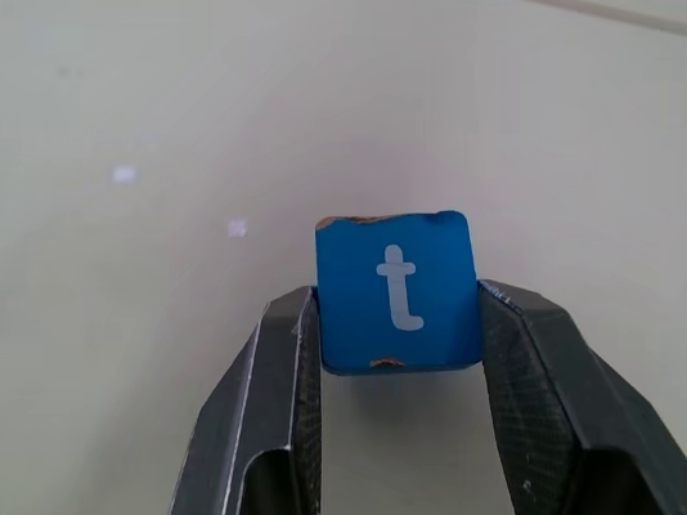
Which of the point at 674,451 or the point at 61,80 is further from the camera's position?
the point at 61,80

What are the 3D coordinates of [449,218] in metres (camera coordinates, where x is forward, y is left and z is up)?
(0.103, -0.021, 0.008)

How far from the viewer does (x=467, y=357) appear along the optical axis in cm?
9.5

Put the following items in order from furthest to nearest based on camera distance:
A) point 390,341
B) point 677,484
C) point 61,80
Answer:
point 61,80
point 390,341
point 677,484

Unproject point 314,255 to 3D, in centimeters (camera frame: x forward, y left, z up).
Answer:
(11.5, 0.7, 0.0)

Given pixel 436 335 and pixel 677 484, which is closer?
pixel 677 484

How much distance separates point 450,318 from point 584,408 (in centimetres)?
3.7

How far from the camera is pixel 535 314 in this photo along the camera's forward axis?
0.251 feet

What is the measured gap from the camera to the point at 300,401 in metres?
0.066

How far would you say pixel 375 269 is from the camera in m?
0.101

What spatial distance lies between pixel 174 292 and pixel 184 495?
2.47 inches

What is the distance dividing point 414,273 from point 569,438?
0.046 meters

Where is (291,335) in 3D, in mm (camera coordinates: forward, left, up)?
(78, 8, -12)

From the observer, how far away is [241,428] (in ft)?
0.204

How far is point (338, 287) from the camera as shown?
100mm

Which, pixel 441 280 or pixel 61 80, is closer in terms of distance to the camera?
pixel 441 280

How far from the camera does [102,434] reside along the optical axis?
0.324 ft

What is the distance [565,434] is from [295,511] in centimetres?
3.5

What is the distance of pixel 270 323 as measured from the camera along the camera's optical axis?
8.1cm

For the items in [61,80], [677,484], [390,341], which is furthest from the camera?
[61,80]

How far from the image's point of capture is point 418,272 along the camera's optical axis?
0.329 feet

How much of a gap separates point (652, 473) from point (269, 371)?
4.8 centimetres

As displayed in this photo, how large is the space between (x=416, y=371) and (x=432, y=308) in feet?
0.041
